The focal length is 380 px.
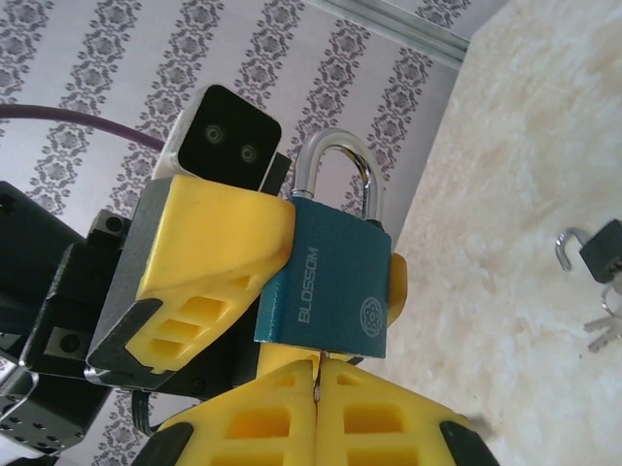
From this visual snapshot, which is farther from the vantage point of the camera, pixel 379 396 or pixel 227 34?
pixel 227 34

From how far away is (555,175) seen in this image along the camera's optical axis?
0.327 meters

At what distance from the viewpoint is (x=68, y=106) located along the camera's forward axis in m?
0.674

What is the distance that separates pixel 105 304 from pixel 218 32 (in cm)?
72.0

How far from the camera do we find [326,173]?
2.395 ft

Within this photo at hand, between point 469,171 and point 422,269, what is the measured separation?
144 millimetres

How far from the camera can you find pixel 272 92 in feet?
2.345

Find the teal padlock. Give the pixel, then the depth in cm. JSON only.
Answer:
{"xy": [330, 291], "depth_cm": 9.0}

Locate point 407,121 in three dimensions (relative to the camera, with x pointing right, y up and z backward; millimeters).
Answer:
(187, 224, -741)

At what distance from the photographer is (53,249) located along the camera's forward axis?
0.186 metres

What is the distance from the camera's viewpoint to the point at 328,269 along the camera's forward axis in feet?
0.298

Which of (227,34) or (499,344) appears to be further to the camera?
(227,34)

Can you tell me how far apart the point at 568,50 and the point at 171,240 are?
0.444 metres

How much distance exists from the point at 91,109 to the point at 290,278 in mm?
748

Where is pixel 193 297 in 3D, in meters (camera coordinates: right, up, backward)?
(-0.029, -0.015, -0.093)

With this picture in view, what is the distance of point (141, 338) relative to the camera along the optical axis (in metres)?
0.100

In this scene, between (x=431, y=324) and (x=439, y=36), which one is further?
(x=439, y=36)

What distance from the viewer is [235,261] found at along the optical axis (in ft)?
0.280
